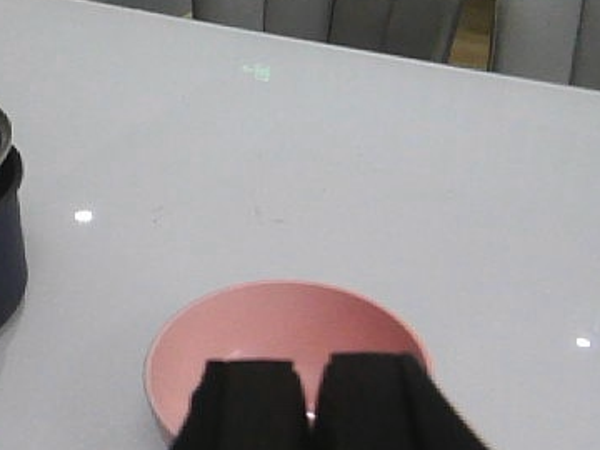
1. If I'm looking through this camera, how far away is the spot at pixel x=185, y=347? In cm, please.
41.1 cm
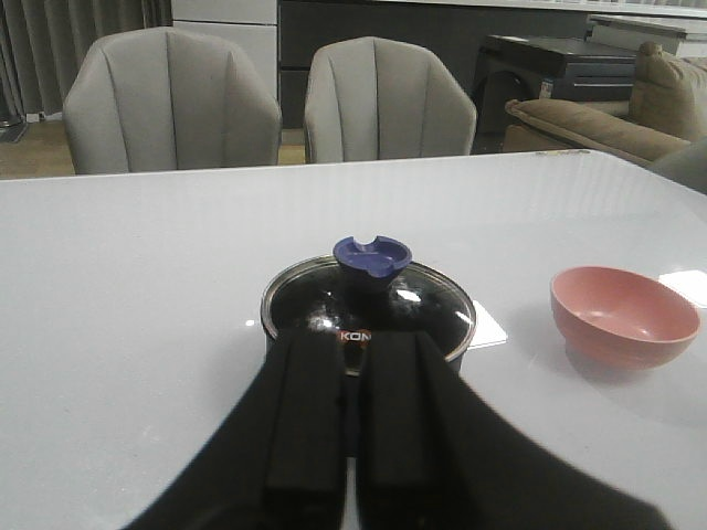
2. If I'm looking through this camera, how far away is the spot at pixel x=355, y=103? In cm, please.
139.7 cm
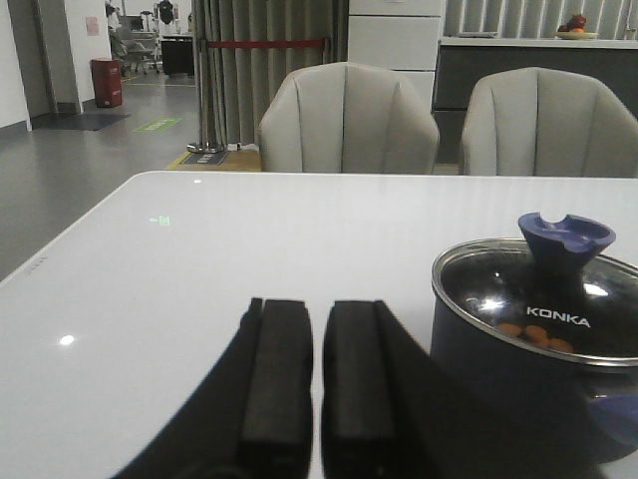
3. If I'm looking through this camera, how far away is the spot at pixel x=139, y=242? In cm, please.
61.7 cm
